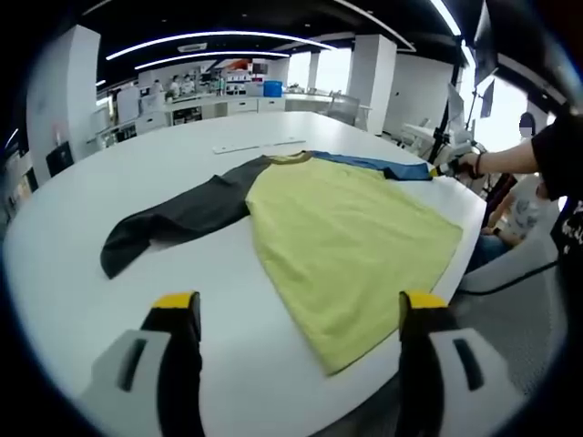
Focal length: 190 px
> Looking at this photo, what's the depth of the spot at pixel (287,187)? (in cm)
It's roughly 35.6 cm from the lens.
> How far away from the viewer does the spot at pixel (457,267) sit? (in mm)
Depth: 230 mm.
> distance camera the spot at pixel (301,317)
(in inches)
About 6.8 in.
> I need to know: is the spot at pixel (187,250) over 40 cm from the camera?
No
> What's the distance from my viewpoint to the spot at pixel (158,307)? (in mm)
Depth: 76 mm.
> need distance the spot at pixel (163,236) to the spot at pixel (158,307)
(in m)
Close to 0.203 m.
